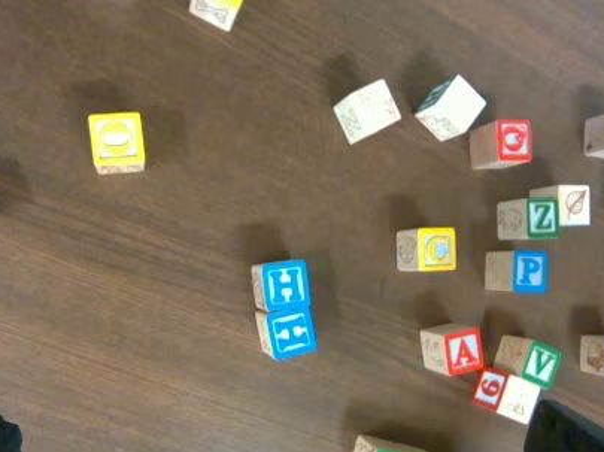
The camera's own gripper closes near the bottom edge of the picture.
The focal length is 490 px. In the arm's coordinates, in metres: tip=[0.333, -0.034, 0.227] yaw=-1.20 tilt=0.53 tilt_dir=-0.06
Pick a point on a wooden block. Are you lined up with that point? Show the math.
Wooden block: at (501, 140)
Where the gripper would land: (171, 326)
Offset right in the image: about 0.235 m
Offset up in the image: about 0.136 m
Image right, in the arm's axes = (cos(yaw), sin(yaw)) = (cos(-1.20), sin(-1.20)) = (0.362, -0.932)
Image up, in the arm's axes = (-sin(yaw), cos(yaw)) = (0.932, 0.362)
Move = offset right * image right + offset up * image up = 0.235 * (0.362, -0.932) + 0.136 * (0.932, 0.362) = (0.212, -0.170) m
New position = tip + move = (0.333, -0.034) + (0.212, -0.170) = (0.545, -0.204) m
Distance to move = sqrt(0.212^2 + (-0.170)^2) = 0.272 m
Lined up (within 0.02 m)? 0.272 >= 0.02, so no
